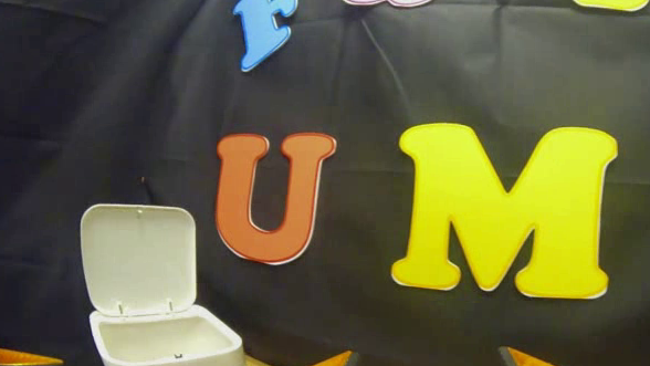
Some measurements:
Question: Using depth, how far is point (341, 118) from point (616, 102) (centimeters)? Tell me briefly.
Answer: The estimated distance from point (616, 102) to point (341, 118) is 49.8cm.

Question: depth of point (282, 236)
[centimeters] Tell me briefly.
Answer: Point (282, 236) has a depth from the camera of 70.3cm.

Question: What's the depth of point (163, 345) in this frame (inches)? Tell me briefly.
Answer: In camera coordinates, point (163, 345) has a depth of 19.9in.

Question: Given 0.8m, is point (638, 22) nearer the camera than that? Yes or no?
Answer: Yes.

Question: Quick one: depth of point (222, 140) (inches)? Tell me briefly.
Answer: From where the picture was taken, point (222, 140) is about 32.0in away.

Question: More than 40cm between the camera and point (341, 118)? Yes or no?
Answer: Yes.

